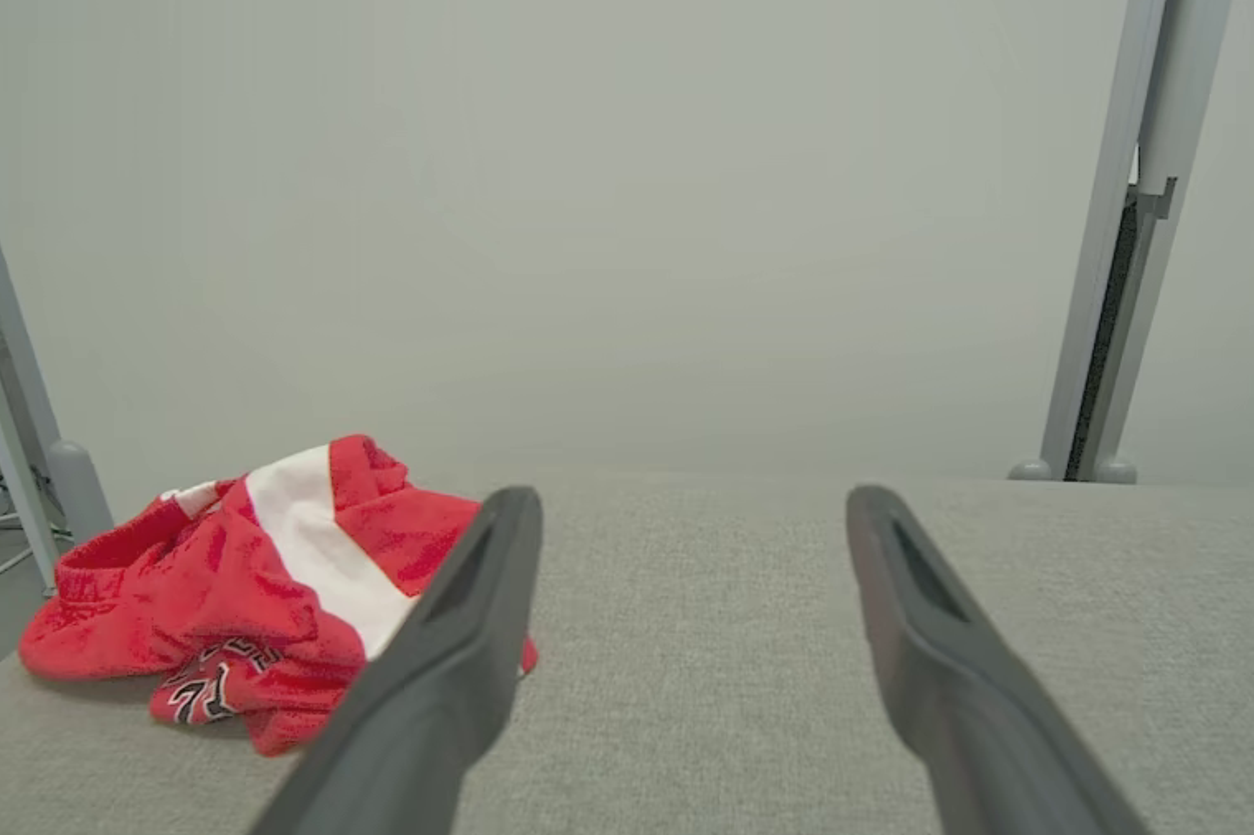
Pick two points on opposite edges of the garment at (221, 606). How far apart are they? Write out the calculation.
Physical size ≈ 12.1 cm
Edges: (151, 710), (333, 441)
Apparent size = √((333 - 151)² + (710 - 441)²) = 325 px
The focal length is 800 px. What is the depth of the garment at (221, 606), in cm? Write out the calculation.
Depth = focal length · physical size / apparent size = 800 · 12.1 / 325 = 29.8 cm
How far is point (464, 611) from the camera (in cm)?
8.3
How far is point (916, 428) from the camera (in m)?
0.790
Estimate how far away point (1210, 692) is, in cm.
29.8
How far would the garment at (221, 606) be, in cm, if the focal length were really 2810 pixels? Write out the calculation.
Depth = focal length · physical size / apparent size = 2810 · 12.1 / 325 = 104.6 cm
